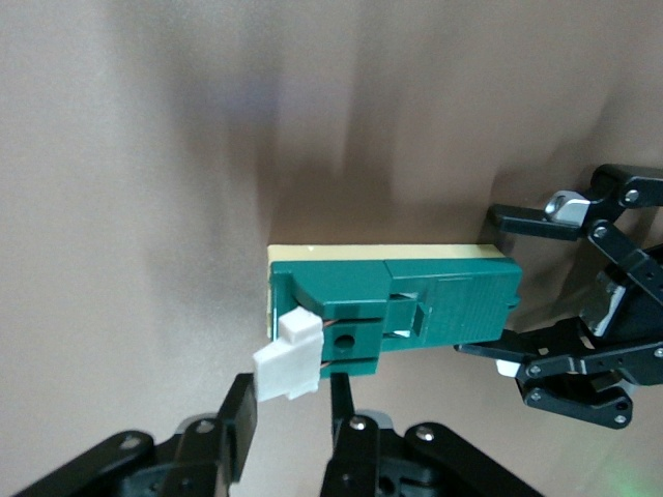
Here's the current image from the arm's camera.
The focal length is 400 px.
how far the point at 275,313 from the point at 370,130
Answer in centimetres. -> 8.8 cm
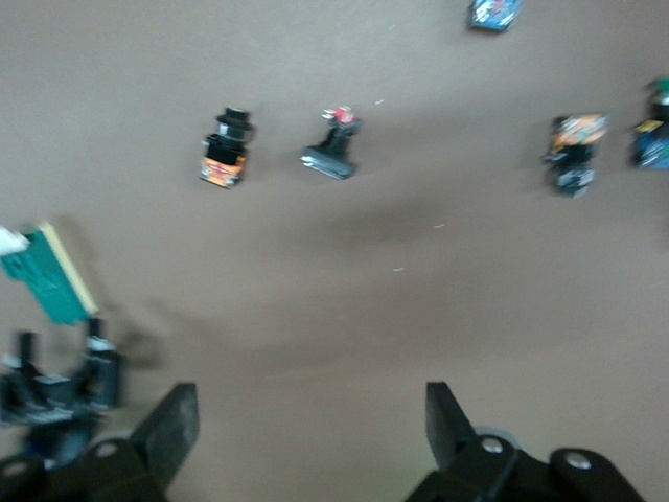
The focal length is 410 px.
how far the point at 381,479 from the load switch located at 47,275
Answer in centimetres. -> 53.6 cm
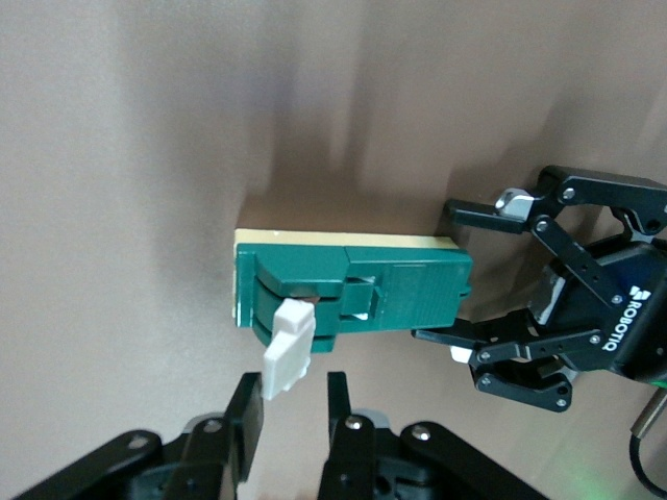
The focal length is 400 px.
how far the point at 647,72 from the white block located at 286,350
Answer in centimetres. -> 22.8 cm
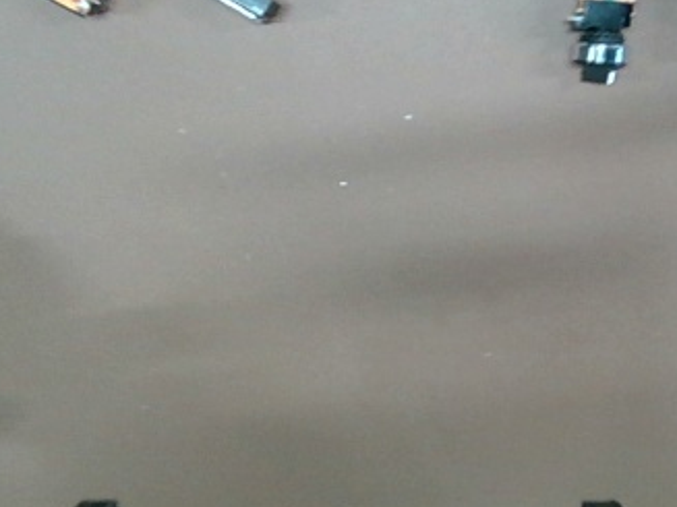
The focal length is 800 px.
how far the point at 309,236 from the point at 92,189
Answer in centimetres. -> 16.6 cm
